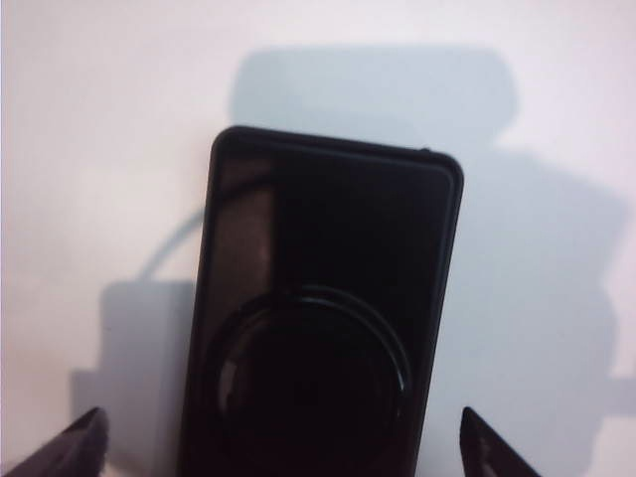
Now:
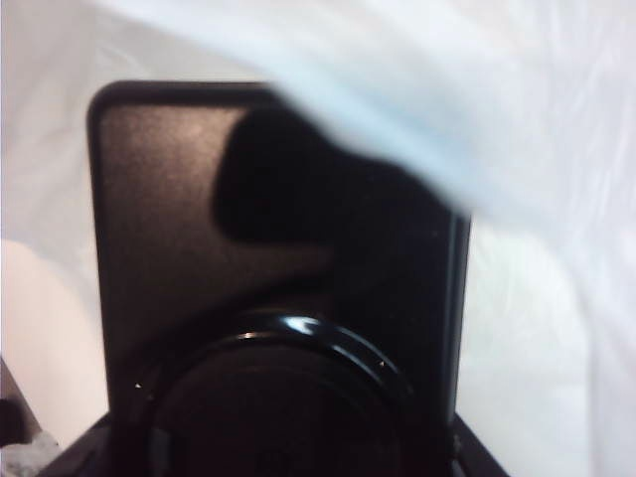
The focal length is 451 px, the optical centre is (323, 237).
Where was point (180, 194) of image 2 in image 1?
moved
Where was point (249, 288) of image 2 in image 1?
moved
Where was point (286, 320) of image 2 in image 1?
moved
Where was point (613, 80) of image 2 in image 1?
out of view
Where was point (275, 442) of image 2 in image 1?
moved
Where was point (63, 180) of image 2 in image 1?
out of view
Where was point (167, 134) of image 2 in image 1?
moved
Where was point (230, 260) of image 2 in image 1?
moved
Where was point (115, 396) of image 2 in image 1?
on the gripper
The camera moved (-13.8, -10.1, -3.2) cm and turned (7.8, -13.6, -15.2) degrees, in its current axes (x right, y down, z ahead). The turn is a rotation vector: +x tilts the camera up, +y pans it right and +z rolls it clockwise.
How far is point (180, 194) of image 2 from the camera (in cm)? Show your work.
Same point in image 1: it moved, so can't triangulate
Depth ≈ 7.7 cm
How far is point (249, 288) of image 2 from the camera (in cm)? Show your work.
Same point in image 1: it moved, so can't triangulate
Depth ≈ 7.8 cm
